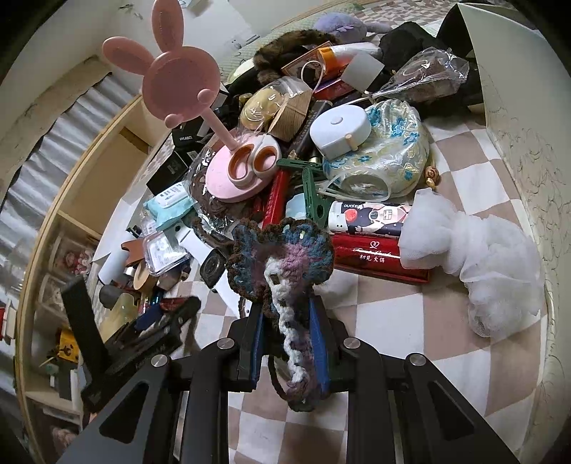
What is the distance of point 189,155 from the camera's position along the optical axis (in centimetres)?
36.1

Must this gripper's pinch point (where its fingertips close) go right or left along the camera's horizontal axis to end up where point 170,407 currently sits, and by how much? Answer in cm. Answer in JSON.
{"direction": "left", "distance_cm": 4.1}

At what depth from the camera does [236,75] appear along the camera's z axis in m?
0.317

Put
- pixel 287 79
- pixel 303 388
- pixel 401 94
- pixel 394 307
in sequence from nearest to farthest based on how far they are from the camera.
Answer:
1. pixel 303 388
2. pixel 394 307
3. pixel 401 94
4. pixel 287 79

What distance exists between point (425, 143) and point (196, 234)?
0.848 feet

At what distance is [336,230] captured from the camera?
0.149 metres

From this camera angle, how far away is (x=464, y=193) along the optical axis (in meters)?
0.107

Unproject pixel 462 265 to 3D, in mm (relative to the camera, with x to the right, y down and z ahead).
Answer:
(73, 8, 70)

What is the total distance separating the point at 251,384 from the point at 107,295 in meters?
0.374

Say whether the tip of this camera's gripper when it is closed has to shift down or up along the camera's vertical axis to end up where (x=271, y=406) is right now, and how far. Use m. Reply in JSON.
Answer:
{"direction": "down", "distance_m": 0.069}

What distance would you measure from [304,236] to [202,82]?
152 mm

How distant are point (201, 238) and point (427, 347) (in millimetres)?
244

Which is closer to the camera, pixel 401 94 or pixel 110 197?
pixel 401 94

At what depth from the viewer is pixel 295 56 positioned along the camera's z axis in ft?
0.797

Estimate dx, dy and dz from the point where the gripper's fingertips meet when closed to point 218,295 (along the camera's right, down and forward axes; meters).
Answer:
(-0.067, 0.012, 0.072)

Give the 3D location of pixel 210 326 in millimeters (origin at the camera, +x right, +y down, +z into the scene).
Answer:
(-72, 75, 188)

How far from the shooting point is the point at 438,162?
126 millimetres

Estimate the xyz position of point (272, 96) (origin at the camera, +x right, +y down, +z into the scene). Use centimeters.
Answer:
(-1.7, -16.3, 20.1)

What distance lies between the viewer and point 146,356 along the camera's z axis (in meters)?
0.138

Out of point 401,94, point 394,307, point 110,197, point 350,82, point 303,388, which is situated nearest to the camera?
point 303,388

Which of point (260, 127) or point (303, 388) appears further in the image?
point (260, 127)

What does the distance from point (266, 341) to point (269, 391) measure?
48 mm

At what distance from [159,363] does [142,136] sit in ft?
4.477

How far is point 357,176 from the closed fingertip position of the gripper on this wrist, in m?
0.097

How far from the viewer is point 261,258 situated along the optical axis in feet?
0.375

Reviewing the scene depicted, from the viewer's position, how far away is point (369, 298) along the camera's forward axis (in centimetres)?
12.0
